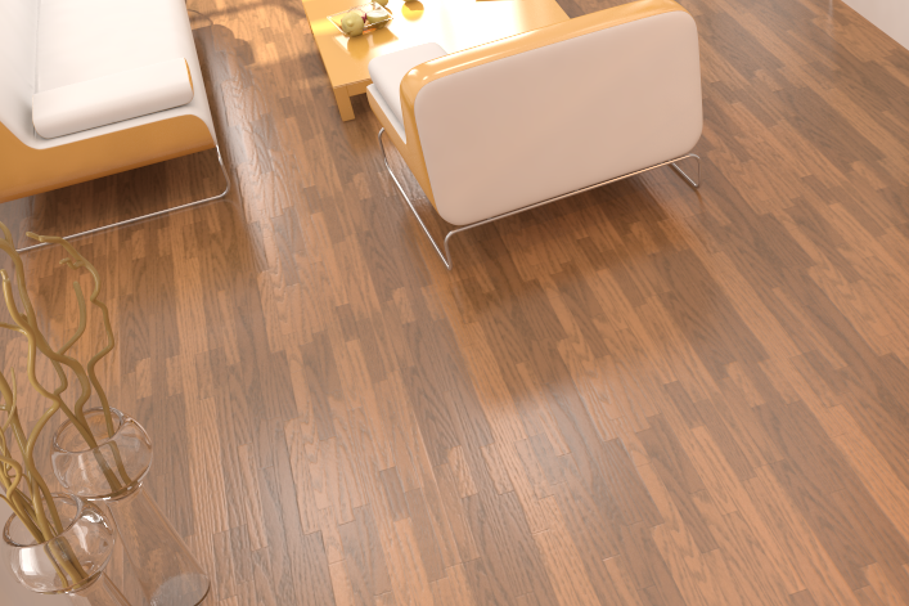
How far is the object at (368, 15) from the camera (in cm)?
479.2
